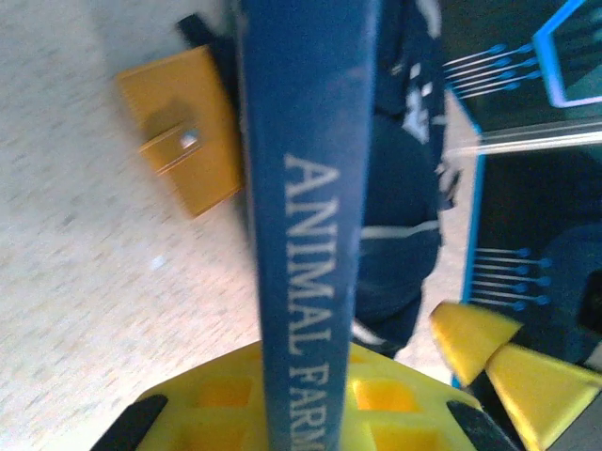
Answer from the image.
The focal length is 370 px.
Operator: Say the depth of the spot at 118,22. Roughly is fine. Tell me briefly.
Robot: The z-distance from the camera to the spot at 118,22 is 24 centimetres.
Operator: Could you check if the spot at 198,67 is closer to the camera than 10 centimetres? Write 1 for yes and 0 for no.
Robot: 0
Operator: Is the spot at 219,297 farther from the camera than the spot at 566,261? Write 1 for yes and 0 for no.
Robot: 0
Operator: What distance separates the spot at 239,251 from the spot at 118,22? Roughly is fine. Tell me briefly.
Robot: The spot at 239,251 and the spot at 118,22 sit about 19 centimetres from each other.
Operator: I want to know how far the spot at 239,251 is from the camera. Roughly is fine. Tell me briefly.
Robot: The estimated depth of the spot at 239,251 from the camera is 31 centimetres.
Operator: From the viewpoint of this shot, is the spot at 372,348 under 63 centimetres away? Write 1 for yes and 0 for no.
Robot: 1
